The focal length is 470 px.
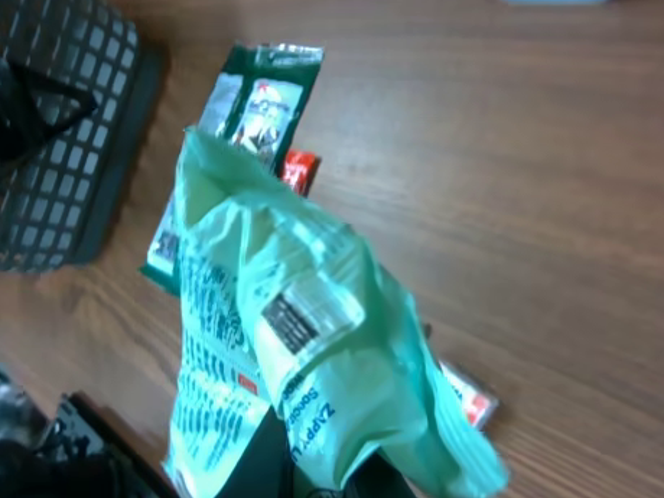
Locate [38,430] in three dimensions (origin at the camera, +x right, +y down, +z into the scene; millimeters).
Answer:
(-1096, 679, 1697)

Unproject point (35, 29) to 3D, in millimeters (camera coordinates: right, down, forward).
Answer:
(-317, -235, 488)

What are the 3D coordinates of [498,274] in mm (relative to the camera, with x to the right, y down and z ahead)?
(125, 20, 353)

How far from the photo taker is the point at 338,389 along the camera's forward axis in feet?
0.25

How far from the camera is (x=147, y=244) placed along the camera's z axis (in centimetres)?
57.8

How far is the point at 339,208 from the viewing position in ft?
1.44

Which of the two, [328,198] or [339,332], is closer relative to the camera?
[339,332]

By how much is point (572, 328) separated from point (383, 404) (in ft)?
0.95

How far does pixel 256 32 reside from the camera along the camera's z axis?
21.36 inches

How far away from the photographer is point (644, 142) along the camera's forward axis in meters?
0.32

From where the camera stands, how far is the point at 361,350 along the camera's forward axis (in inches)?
3.17

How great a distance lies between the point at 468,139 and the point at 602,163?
0.10 meters

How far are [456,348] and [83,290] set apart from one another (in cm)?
52.0

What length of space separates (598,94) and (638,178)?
69mm

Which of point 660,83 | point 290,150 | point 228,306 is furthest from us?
point 290,150

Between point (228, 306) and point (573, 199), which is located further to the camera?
point (573, 199)

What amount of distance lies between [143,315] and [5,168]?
10.03 inches

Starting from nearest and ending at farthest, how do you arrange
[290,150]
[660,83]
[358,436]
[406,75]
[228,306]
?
[358,436] → [228,306] → [660,83] → [406,75] → [290,150]

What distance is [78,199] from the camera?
58.3cm

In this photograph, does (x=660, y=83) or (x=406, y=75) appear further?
(x=406, y=75)

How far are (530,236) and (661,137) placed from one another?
10.3 centimetres

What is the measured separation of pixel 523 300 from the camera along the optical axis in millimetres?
341

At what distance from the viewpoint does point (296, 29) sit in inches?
20.05
